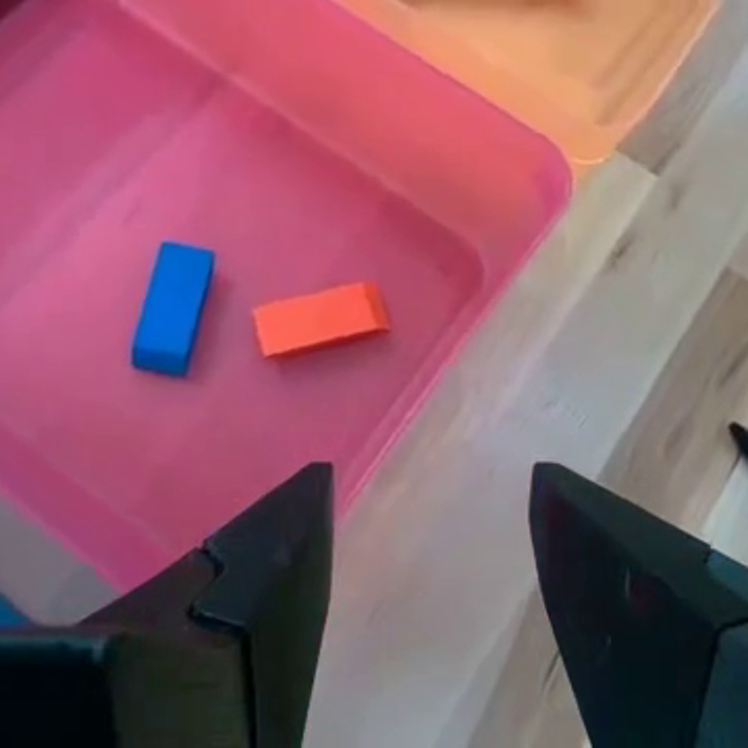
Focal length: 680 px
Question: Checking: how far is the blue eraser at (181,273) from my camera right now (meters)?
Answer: 0.256

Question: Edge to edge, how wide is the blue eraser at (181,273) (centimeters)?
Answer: 2.2

